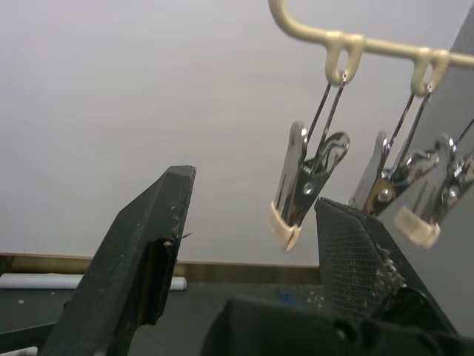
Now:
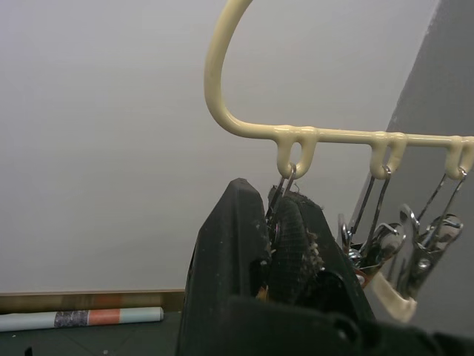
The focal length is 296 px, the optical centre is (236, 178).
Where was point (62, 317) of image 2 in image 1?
hidden
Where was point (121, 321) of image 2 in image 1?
hidden
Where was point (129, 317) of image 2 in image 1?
hidden
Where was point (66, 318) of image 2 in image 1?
hidden
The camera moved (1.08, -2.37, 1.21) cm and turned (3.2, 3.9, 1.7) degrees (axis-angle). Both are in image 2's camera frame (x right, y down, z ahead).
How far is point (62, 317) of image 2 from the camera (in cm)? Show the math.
Same point in image 1: hidden, so can't triangulate
Estimated depth ≈ 87.2 cm
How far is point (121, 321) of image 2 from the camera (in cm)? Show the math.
Same point in image 1: hidden, so can't triangulate
Estimated depth ≈ 90.8 cm
